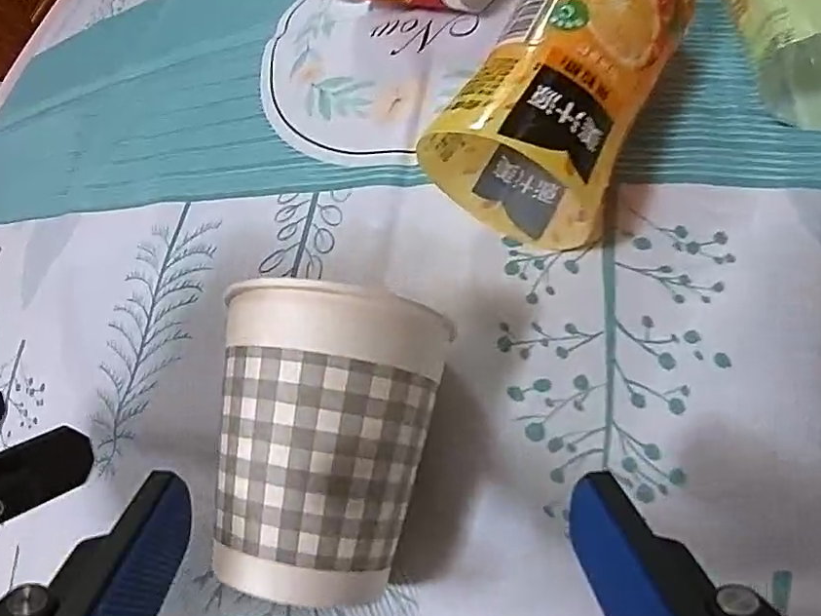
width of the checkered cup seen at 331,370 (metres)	0.06
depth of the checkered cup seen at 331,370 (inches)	6
